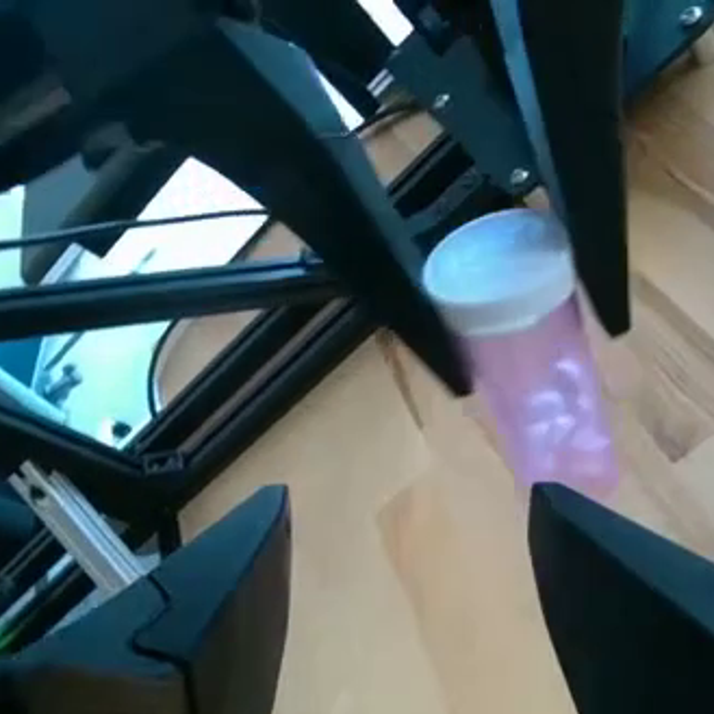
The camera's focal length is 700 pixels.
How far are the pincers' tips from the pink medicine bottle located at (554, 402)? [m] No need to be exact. 0.04 meters
